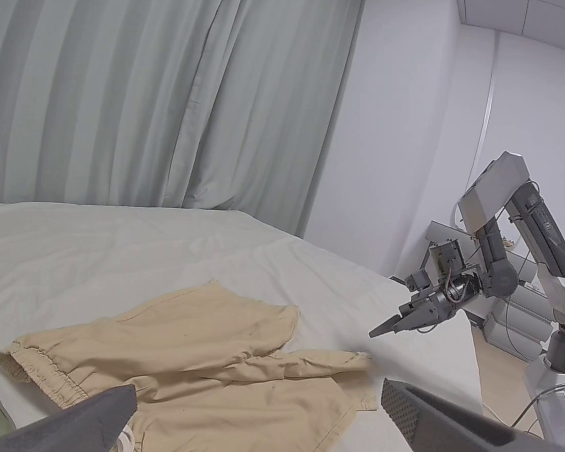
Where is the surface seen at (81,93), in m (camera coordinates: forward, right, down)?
(0.811, -0.767, -0.549)

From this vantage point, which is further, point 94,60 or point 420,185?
point 420,185

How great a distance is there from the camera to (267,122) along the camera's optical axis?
5.625 ft

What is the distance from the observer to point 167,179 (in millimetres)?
1278

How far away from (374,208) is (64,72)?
2.16 metres

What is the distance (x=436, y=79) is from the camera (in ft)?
6.06

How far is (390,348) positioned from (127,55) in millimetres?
1389

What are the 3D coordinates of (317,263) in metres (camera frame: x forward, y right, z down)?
(1.083, 0.147, 0.155)

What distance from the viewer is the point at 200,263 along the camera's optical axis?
0.72 m

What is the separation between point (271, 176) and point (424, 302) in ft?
5.51

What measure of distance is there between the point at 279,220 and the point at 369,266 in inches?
33.31

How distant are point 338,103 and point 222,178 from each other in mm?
1331

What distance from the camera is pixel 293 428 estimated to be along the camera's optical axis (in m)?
0.28

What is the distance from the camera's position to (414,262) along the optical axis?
2.45 metres

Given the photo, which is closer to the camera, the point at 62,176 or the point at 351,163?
the point at 62,176

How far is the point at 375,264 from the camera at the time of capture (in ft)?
7.05

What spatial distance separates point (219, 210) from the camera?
162.4cm

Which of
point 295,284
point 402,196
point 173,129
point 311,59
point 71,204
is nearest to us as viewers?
point 295,284

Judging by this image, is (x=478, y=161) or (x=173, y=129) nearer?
(x=173, y=129)

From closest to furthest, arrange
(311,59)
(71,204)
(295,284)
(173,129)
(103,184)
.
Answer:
(295,284)
(71,204)
(103,184)
(173,129)
(311,59)

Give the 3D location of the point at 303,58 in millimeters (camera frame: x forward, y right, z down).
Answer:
(1719, 164, -1180)

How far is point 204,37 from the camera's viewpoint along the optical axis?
3.745 ft

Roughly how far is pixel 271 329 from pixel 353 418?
7.73 inches
